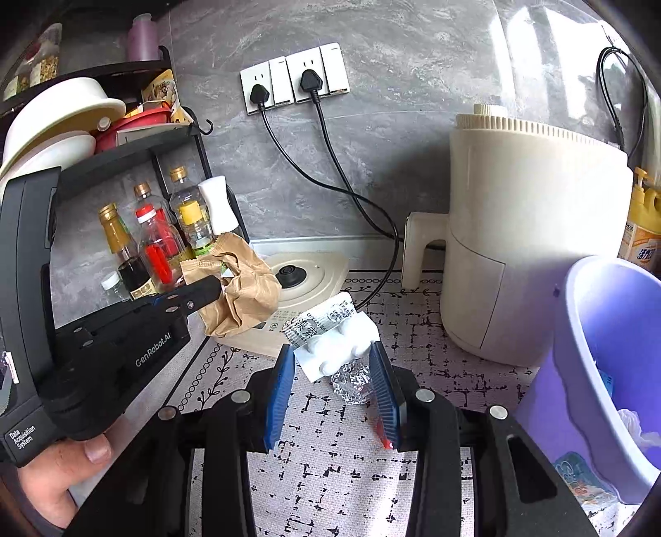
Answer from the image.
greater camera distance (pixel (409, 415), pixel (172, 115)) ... pixel (172, 115)
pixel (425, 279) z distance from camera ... 0.402 m
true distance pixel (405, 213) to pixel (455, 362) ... 0.254 m
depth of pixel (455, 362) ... 0.264 m
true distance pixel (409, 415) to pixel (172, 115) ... 0.563 m
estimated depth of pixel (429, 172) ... 0.351 m
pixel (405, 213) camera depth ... 0.403 m
